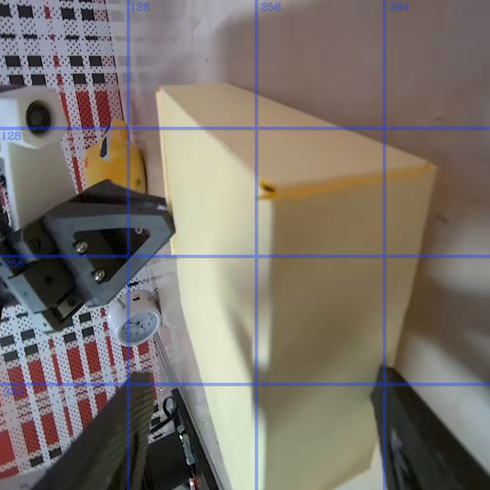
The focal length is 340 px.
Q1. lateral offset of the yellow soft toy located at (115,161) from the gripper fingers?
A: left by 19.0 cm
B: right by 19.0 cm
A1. A

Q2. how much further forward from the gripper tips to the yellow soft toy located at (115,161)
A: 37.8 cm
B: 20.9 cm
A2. A

